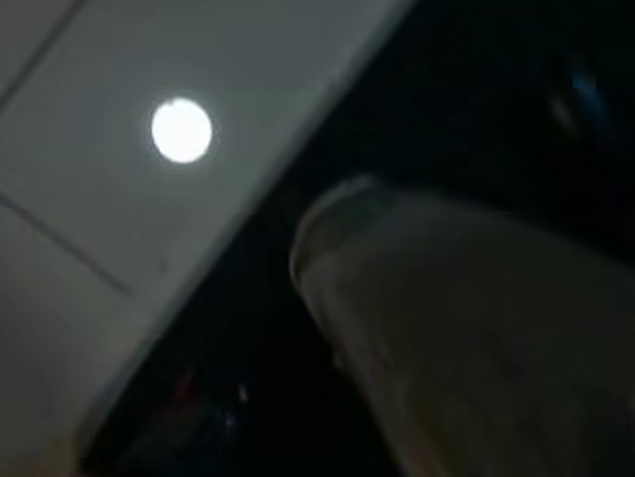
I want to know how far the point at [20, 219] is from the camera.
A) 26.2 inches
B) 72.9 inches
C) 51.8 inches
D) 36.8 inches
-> A) 26.2 inches
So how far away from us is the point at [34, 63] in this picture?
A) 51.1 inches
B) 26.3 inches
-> B) 26.3 inches
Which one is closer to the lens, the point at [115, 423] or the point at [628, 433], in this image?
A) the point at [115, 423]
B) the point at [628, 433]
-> B) the point at [628, 433]
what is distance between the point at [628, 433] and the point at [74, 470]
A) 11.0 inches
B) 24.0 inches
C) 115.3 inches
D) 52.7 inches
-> B) 24.0 inches
